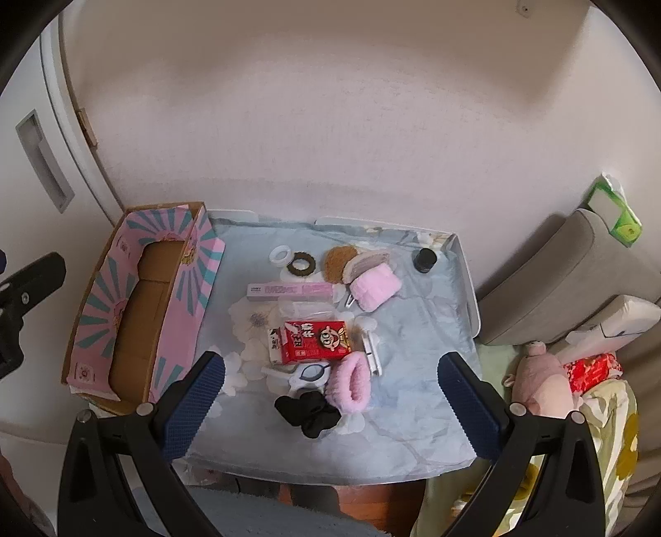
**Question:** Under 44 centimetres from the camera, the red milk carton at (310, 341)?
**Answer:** yes

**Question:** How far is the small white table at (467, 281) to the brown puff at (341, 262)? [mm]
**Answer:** 215 millimetres

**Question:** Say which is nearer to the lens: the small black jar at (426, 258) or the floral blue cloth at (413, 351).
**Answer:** the floral blue cloth

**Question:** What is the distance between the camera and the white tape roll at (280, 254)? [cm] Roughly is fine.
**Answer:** 41 centimetres

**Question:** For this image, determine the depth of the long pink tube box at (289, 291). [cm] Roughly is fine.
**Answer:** 37 centimetres

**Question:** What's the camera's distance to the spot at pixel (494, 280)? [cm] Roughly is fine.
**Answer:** 52 centimetres

